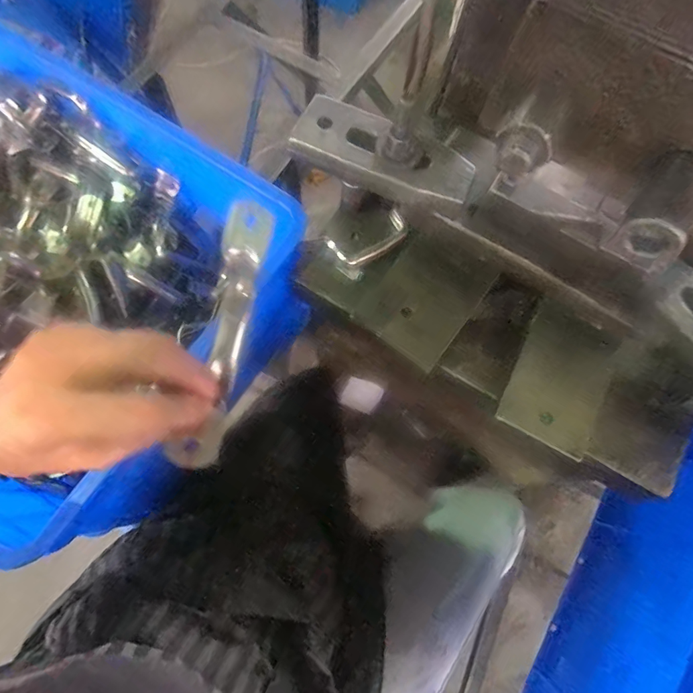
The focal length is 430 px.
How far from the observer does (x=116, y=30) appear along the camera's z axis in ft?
2.171

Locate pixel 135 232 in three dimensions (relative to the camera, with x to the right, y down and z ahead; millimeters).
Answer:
(-229, -124, 464)

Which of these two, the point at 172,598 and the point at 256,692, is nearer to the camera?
the point at 256,692

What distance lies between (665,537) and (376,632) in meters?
0.288

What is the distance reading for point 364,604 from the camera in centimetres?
42.6

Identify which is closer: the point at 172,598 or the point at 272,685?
the point at 272,685

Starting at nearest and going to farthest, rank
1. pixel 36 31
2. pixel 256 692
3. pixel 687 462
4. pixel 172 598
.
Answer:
pixel 256 692, pixel 172 598, pixel 687 462, pixel 36 31

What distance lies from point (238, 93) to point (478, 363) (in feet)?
4.069

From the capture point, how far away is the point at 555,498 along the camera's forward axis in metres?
1.084

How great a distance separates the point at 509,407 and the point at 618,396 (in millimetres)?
113

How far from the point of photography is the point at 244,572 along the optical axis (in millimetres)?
372

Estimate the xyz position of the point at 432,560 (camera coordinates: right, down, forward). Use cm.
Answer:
(9.9, 24.7, 49.3)

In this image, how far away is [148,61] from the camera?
27.78 inches

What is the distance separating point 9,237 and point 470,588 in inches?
23.34

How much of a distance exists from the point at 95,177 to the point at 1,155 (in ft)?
0.285

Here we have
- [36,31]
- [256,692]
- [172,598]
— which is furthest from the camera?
[36,31]

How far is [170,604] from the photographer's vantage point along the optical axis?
0.343 metres

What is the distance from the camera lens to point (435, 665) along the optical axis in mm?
414

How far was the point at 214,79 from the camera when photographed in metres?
1.249

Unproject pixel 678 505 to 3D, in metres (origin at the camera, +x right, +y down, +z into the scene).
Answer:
(0.317, 0.151, 0.408)

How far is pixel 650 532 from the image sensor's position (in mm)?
419

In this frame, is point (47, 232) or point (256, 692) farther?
point (47, 232)

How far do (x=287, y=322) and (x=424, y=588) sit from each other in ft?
1.087
